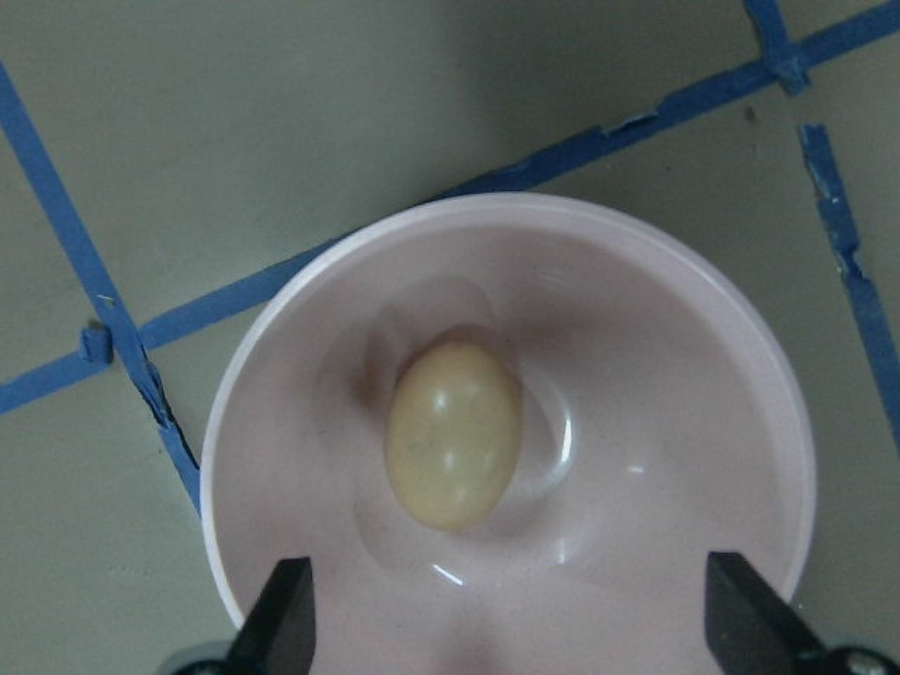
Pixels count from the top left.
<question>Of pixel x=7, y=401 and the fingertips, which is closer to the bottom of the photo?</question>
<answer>The fingertips</answer>
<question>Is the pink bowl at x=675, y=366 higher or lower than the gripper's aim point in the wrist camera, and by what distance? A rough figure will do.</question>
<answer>5 cm up</answer>
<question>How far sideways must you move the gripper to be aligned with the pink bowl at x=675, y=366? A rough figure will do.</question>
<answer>6 cm right</answer>
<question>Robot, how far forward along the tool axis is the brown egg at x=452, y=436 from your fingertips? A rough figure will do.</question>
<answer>About 3 cm</answer>
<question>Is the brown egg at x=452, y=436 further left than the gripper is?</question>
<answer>Yes</answer>
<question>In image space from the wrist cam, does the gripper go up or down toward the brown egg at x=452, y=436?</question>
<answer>Up</answer>
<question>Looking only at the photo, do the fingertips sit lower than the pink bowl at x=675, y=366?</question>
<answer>Yes</answer>
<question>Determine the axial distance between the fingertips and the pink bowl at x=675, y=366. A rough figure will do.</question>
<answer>About 4 cm</answer>
